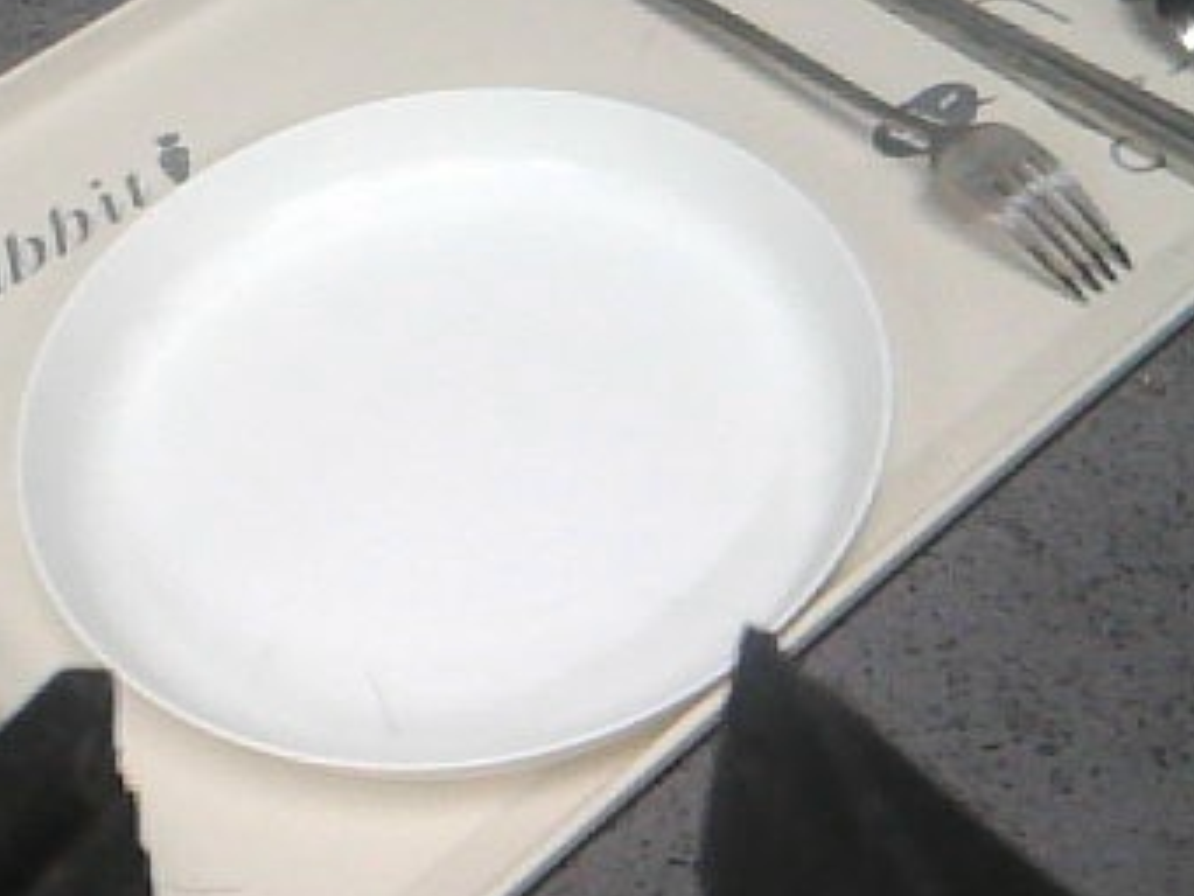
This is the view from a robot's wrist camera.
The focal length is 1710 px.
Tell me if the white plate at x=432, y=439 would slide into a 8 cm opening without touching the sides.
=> no
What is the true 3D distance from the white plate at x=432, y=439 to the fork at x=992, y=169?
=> around 13.9 cm
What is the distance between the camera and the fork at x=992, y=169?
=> around 38.4 cm
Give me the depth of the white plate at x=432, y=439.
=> around 37.3 cm
